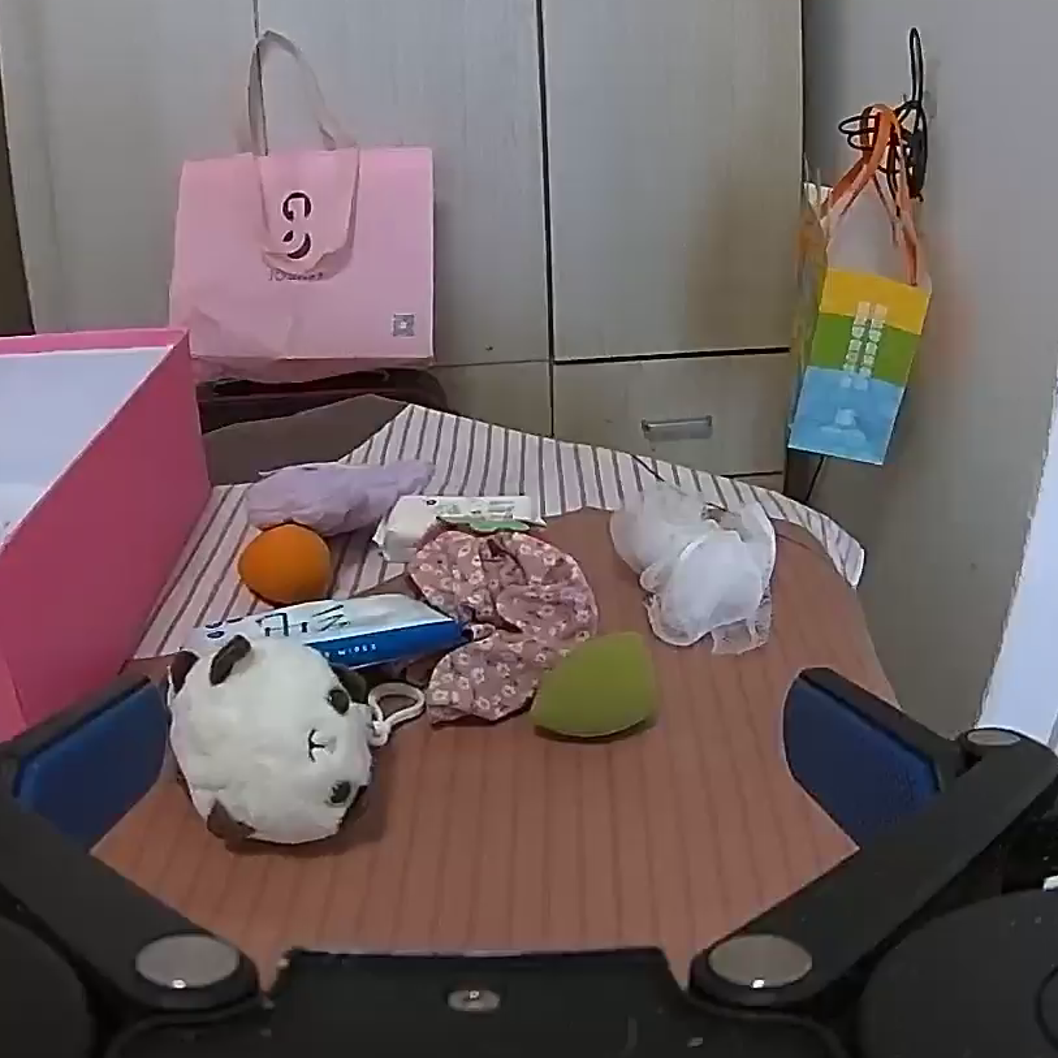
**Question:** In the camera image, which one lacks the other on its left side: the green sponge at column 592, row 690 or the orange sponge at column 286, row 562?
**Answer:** The orange sponge.

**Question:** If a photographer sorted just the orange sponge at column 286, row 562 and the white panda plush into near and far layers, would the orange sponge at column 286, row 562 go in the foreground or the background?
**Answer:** The background.

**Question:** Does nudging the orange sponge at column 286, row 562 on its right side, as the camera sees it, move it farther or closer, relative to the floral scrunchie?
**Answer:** Farther.

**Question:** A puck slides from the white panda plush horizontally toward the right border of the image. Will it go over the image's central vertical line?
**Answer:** Yes.

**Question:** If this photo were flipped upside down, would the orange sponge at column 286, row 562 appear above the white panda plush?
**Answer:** No.

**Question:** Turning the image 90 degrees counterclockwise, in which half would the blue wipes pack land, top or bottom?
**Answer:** Bottom.

